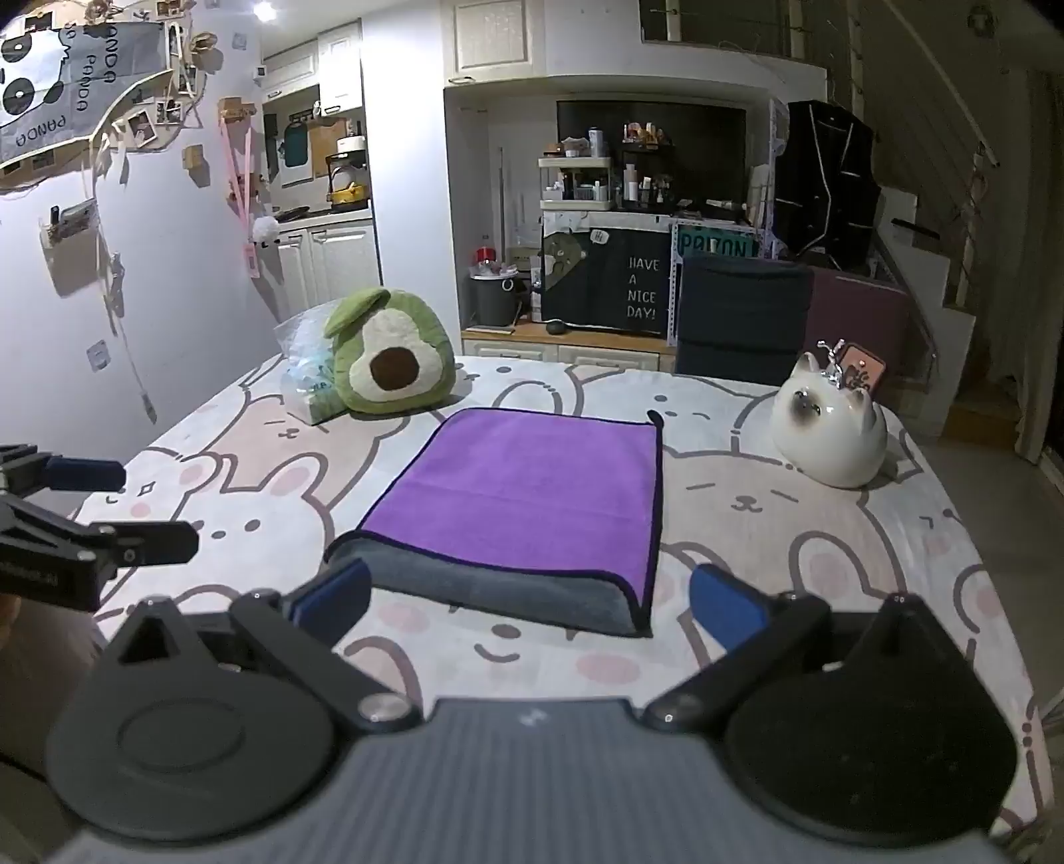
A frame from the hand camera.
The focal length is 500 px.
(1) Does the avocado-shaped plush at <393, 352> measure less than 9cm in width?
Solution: no
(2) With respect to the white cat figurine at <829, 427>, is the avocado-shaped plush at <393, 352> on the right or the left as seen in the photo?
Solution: left
